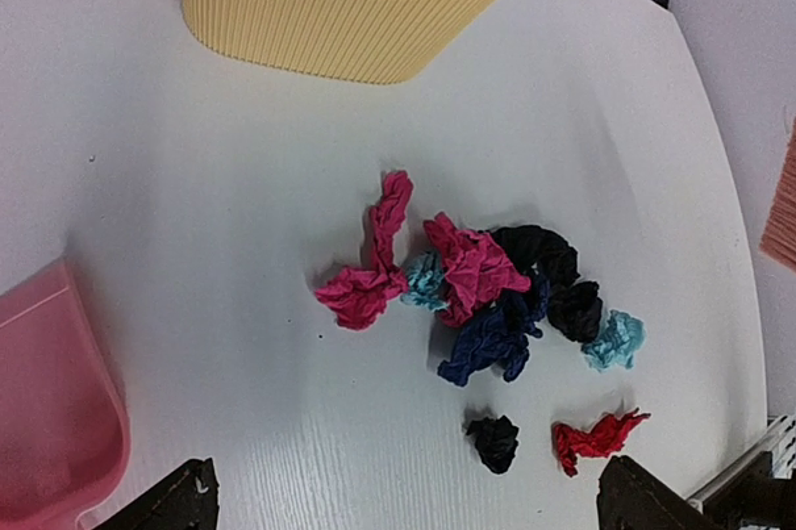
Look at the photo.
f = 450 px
> Suppose a toy car drives from the dustpan seen at (62,410) straight to the photo's right side. Does it have to cross the middle of the photo?
Yes.
> If the brush seen at (787,237) is pushed straight away from the dustpan seen at (62,410), which way does the brush seen at (787,237) slide in the image, left or right?
Right.
> If a gradient fades the image to black at its top edge, which of the dustpan seen at (62,410) or the brush seen at (787,237) would be dimmed more?
The brush.
